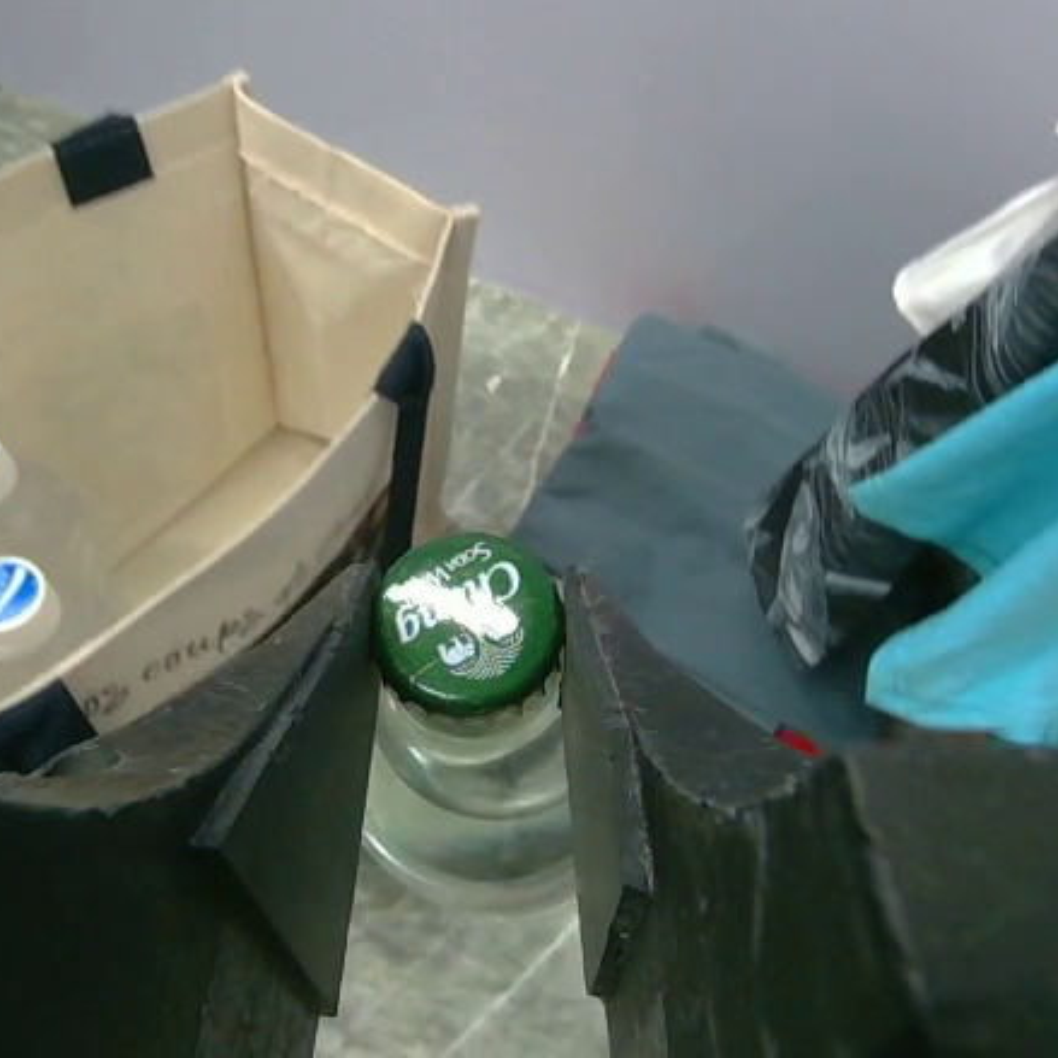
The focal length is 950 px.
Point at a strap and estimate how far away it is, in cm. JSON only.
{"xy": [102, 160], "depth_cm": 40.3}
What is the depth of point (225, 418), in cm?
57.1
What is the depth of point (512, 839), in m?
0.17
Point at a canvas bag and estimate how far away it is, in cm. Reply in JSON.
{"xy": [177, 300], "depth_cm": 47.9}
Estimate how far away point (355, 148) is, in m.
0.71
